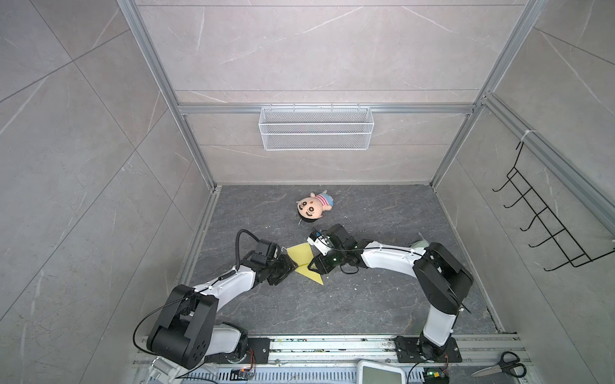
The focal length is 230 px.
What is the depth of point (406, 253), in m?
0.557
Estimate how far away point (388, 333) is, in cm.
78.6
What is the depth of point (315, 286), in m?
0.889
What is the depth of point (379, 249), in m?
0.626
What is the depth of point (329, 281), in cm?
90.1
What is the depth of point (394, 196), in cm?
119.4
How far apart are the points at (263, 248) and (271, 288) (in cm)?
24.4
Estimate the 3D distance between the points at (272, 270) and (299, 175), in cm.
59.5
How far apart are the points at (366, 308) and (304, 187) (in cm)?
65.2
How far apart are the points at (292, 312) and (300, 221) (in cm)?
38.4
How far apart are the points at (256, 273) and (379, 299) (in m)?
0.484
